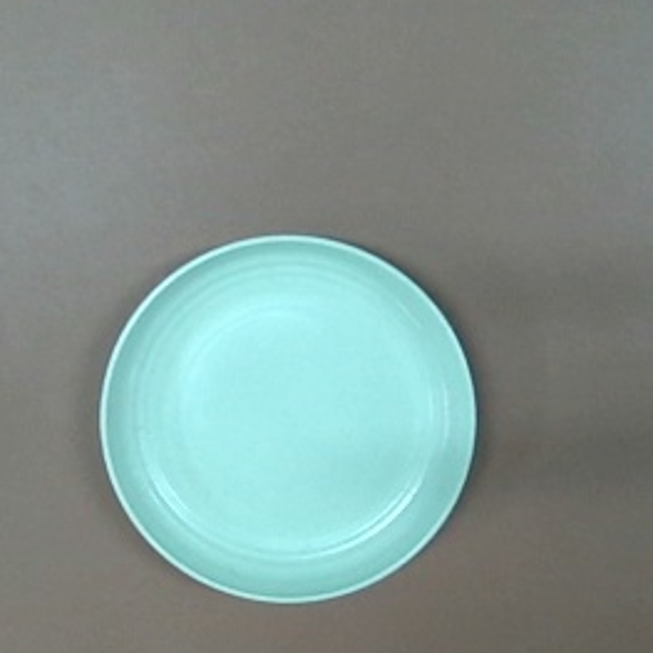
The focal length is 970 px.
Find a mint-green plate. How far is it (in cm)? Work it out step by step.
Location: (286, 393)
Edges: (103, 419), (475, 419)
Span in the image = 475 - 103 = 372 px
True span: about 19.8 cm
Depth = focal length * true span / span in the image = 970 * 19.8 / 372 = 51.6 cm
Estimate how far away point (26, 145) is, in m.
0.50
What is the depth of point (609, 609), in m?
0.56
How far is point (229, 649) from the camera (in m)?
0.57
